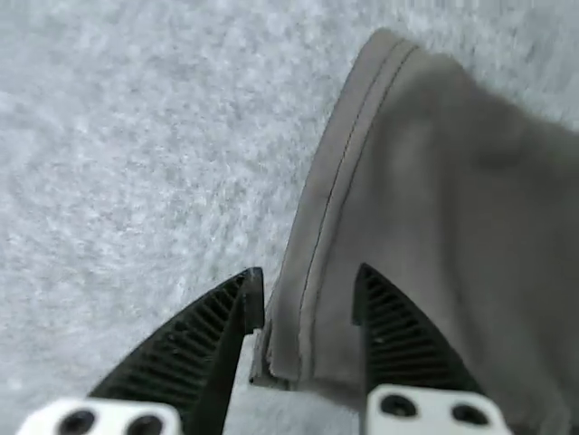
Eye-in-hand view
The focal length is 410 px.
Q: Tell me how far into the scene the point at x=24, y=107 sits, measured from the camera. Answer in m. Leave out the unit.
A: 0.167
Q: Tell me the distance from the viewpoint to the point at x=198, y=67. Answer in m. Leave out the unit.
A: 0.166
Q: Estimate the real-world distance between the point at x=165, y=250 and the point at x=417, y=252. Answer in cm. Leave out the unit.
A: 10.9
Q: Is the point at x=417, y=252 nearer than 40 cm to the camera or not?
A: Yes
